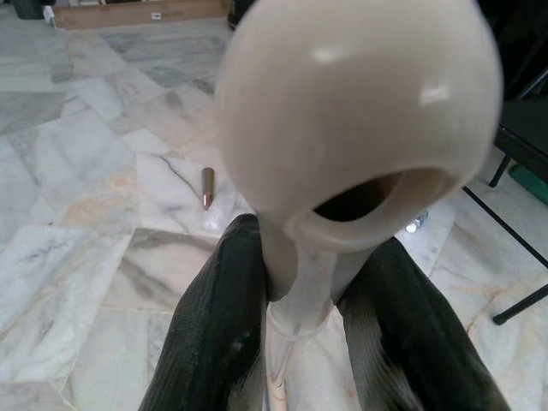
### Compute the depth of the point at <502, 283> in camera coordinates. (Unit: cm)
101.0

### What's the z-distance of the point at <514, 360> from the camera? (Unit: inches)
33.8

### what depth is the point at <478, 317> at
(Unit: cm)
92.8

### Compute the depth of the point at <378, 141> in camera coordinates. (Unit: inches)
2.3

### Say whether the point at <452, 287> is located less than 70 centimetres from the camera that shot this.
no

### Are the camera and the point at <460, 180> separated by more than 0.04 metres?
yes

